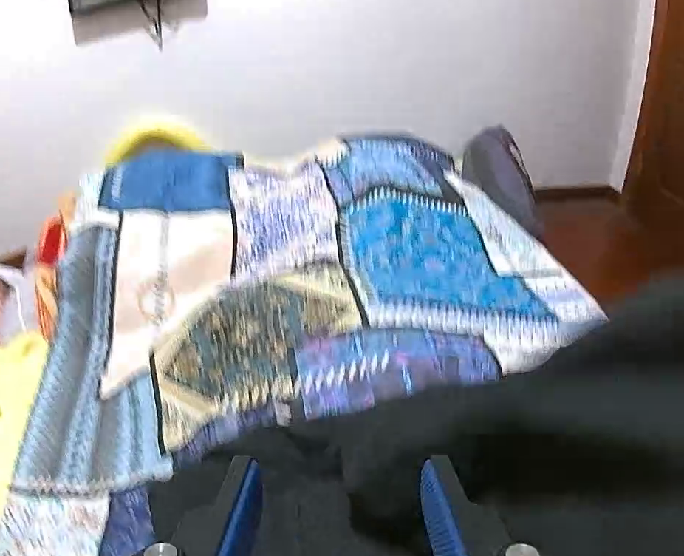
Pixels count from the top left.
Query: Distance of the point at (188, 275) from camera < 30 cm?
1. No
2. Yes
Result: 1.
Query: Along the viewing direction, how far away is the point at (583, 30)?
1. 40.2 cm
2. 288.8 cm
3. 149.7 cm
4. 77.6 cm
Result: 3.
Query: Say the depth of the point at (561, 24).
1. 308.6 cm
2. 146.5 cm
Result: 2.
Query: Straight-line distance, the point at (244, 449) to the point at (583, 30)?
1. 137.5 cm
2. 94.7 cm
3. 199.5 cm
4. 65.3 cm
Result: 3.
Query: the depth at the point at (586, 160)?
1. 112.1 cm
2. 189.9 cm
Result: 2.
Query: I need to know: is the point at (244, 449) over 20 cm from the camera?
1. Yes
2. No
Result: 1.
